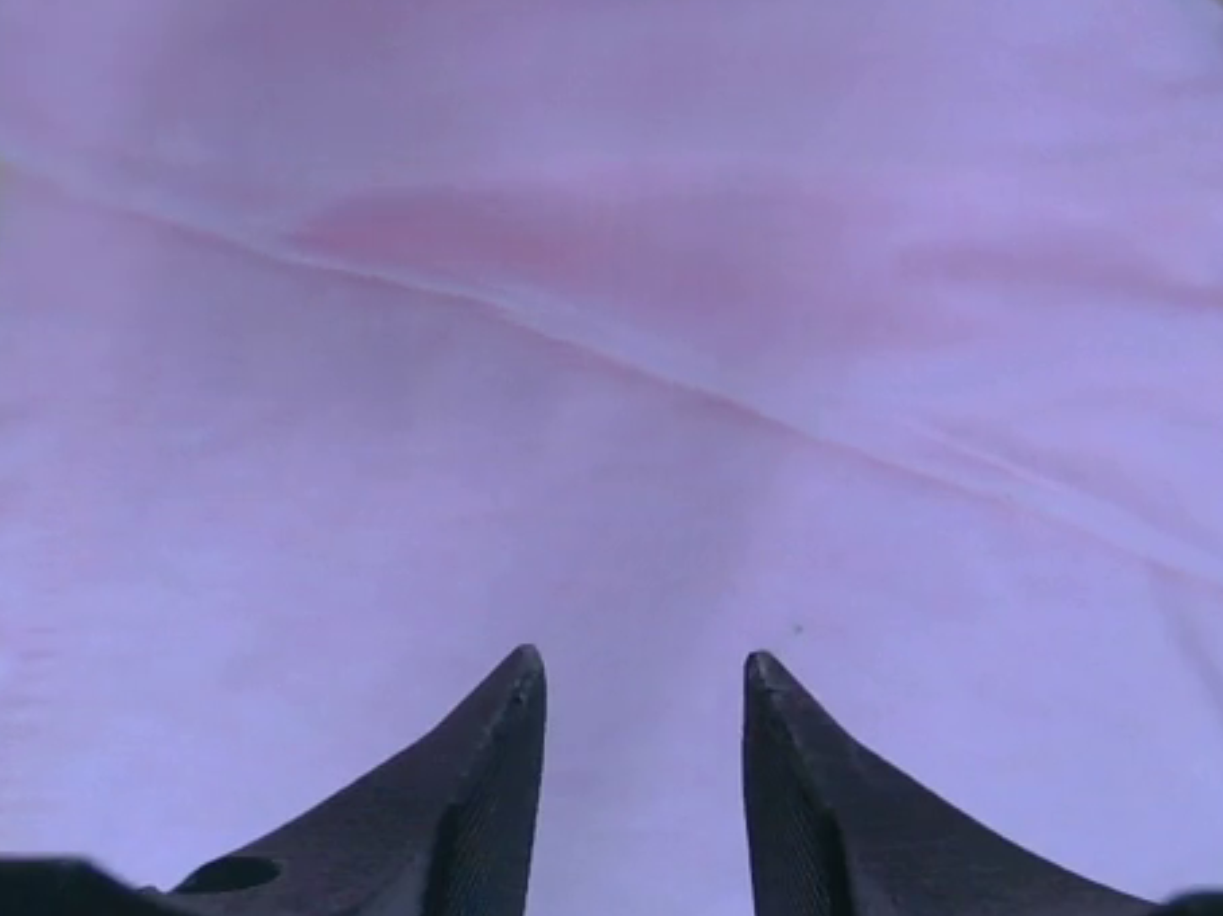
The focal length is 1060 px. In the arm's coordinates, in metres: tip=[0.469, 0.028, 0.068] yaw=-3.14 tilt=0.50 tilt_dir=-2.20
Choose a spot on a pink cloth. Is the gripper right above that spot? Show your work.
Pink cloth: at (650, 278)
Spot straight below the gripper: (554, 521)
Offset right in the picture ≈ 0.018 m
Offset up in the picture ≈ 0.044 m
Picture right, in the arm's axes = (cos(yaw), sin(yaw)) = (cos(-3.14), sin(-3.14)) = (-1.000, -0.002)
Picture up, in the arm's axes = (-sin(yaw), cos(yaw)) = (0.002, -1.000)
Move = offset right · picture right + offset up · picture up = 0.018 · (-1.000, -0.002) + 0.044 · (0.002, -1.000) = (-0.018, -0.044) m
Target = tip + move = (0.469, 0.028) + (-0.018, -0.044) = (0.451, -0.016) m
Length of the move = √((-0.018)² + (-0.044)²) = 0.048 m
Lined up (within 0.02 m)? 0.048 ≥ 0.02, so no
